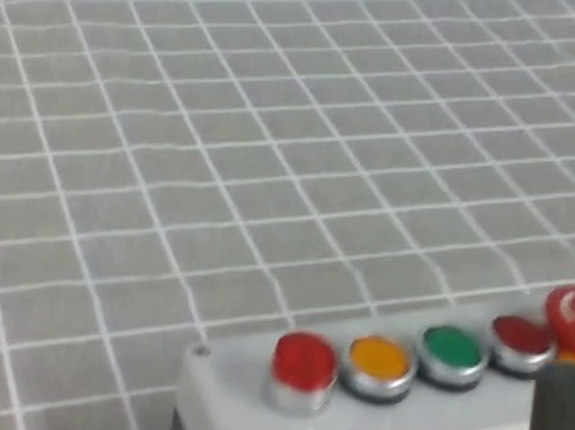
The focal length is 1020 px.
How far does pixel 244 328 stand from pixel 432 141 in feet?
0.75

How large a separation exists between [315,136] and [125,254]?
17.5 cm

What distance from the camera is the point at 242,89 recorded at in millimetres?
689

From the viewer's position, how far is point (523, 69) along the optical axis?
77.2cm

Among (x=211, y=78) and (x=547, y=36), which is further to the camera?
(x=547, y=36)

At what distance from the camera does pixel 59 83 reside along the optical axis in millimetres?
658

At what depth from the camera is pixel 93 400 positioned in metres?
0.45

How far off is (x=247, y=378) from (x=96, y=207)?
0.21 m

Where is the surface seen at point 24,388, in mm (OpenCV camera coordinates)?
(-118, 78, 450)

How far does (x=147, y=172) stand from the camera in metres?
0.60

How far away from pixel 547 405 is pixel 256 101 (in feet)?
1.89

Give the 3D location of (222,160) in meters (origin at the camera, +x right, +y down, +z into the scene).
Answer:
(-0.039, -0.033, 0.618)

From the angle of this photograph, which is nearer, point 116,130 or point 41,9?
point 116,130

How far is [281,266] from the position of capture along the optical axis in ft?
1.80

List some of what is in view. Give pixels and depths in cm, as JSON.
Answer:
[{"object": "button switch", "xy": [303, 361], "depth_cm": 37.6}]

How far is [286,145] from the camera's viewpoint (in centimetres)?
64.3

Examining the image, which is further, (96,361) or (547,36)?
(547,36)

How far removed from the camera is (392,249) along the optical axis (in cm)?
57.5
